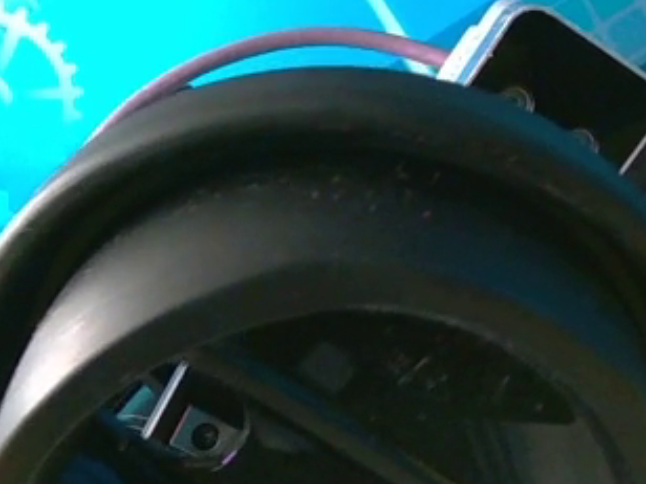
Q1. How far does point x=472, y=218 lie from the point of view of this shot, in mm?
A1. 73 mm

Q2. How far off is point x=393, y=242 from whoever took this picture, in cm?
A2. 6.8 cm

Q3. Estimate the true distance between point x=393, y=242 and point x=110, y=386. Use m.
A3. 0.026 m

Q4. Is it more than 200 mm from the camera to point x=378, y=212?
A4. nope

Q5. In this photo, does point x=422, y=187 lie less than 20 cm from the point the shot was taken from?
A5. yep

